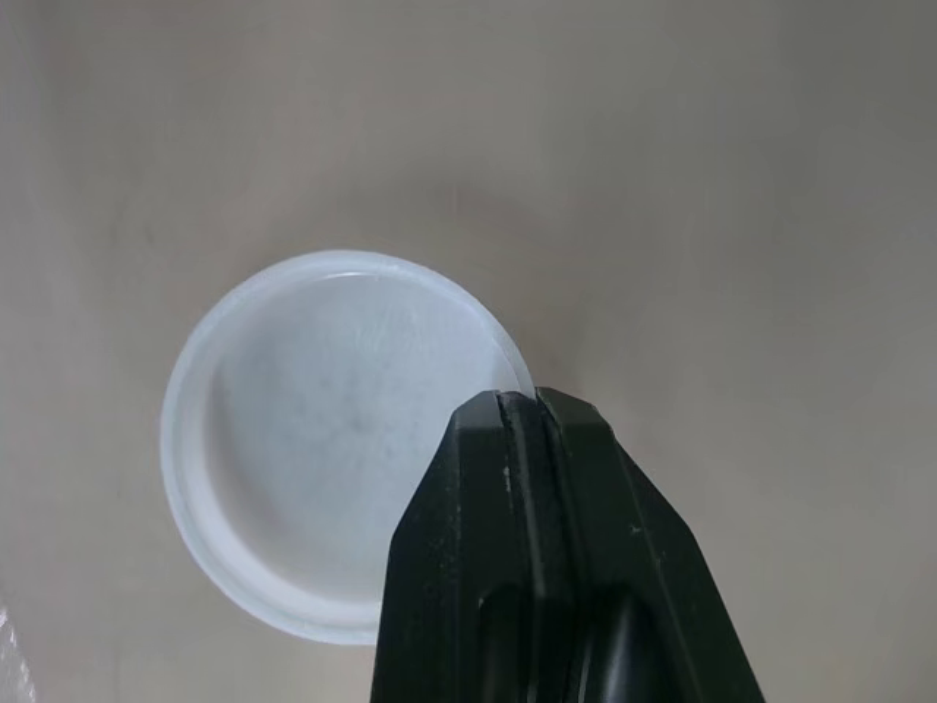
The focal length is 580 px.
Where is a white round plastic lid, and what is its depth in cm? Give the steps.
Pixel: (316, 387)
Edges: (220, 586), (423, 269)
Apparent span = sqrt((423 - 220)**2 + (586 - 269)**2) = 376 px
True span ~ 6.7 cm
Distance from the camera = focal length * true span / apparent span = 580 * 6.7 / 376 = 10.3 cm
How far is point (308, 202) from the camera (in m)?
0.106
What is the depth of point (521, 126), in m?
0.107
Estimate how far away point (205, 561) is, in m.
0.101
